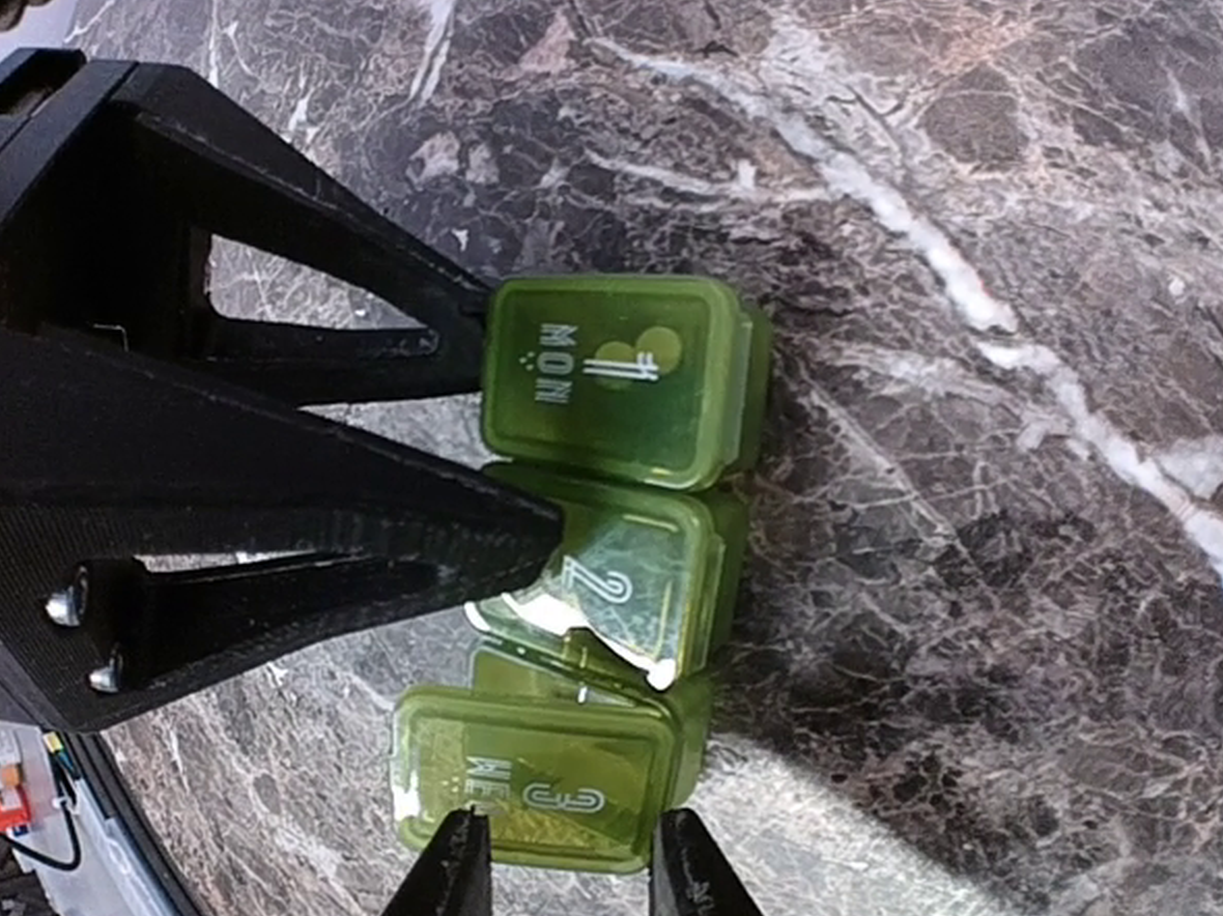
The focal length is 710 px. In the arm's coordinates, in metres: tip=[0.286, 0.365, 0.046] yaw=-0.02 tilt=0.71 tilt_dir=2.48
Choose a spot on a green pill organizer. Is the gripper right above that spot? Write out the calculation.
Green pill organizer: pixel (620, 376)
Going straight down, the gripper lands at: (569, 841)
Error right in the picture ≈ 0.003 m
Error up in the picture ≈ 0.066 m
Picture right, in the arm's axes = (cos(yaw), sin(yaw)) = (cos(-0.02), sin(-0.02)) = (1.000, -0.020)
Picture up, in the arm's axes = (-sin(yaw), cos(yaw)) = (0.020, 1.000)
Move = error right × picture right + error up × picture up = 0.003 × (1.000, -0.020) + 0.066 × (0.020, 1.000) = (0.004, 0.066) m
Goal = tip + move = (0.286, 0.365) + (0.004, 0.066) = (0.290, 0.431) m
Length of the move = √(0.004² + 0.066²) = 0.066 m
Lined up (within 0.02 m)? 0.066 ≥ 0.02, so no
